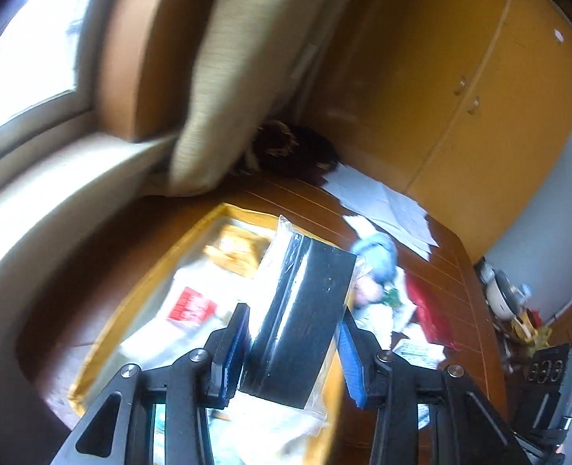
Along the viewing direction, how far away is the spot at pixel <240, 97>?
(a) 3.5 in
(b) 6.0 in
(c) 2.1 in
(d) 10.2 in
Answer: d
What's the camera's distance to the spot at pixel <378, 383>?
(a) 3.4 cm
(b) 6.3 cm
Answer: b
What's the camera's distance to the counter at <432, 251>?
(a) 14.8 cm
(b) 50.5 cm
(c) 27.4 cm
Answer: b
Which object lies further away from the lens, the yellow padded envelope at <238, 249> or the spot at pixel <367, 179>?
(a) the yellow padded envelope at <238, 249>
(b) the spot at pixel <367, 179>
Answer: b
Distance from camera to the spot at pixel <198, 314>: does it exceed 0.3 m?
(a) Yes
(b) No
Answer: b
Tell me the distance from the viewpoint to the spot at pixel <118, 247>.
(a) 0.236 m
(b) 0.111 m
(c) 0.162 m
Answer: a
